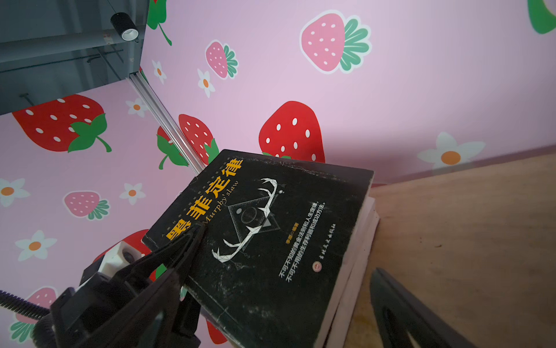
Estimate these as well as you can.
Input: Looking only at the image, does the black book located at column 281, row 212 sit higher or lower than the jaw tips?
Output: higher
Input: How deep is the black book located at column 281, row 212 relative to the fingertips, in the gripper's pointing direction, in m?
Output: around 0.070 m
